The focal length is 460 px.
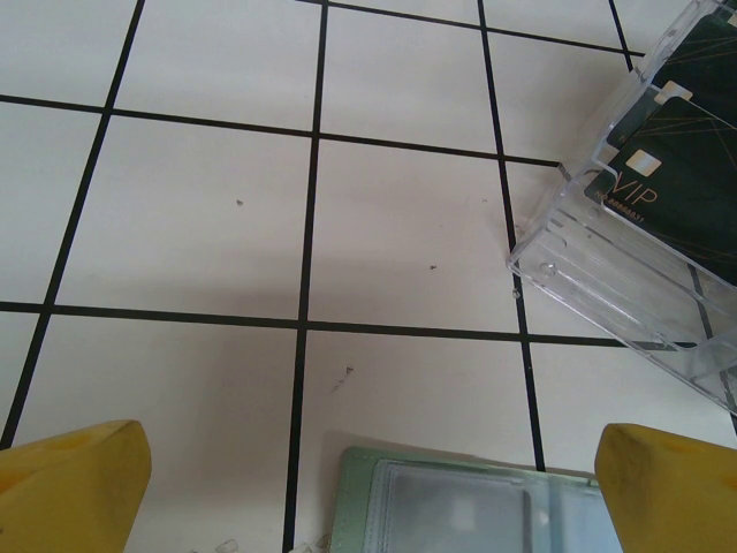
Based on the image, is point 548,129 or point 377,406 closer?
point 377,406

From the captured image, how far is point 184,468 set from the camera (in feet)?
0.534

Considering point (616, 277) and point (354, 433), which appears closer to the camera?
point (354, 433)

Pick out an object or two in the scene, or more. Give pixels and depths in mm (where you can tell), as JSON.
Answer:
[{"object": "black credit card", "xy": [679, 150], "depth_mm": 177}, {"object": "clear plastic case", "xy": [576, 271]}]

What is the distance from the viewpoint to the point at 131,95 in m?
0.221

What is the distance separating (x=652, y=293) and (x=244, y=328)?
0.641ft

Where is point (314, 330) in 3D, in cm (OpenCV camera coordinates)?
(-2.1, 2.1, 19.1)

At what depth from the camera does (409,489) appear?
0.564 ft

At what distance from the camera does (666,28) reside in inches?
12.45

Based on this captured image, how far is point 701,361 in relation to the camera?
0.214 meters

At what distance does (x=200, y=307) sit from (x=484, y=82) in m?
0.203

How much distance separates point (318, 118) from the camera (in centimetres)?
23.5

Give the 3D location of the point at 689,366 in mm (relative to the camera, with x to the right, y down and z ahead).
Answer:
(152, 41, 212)

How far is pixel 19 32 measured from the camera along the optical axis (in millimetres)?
225

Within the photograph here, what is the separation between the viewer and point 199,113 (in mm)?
224

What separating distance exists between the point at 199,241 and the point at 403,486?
13.1 cm

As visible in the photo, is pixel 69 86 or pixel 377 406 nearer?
pixel 377 406

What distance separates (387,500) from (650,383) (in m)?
0.133
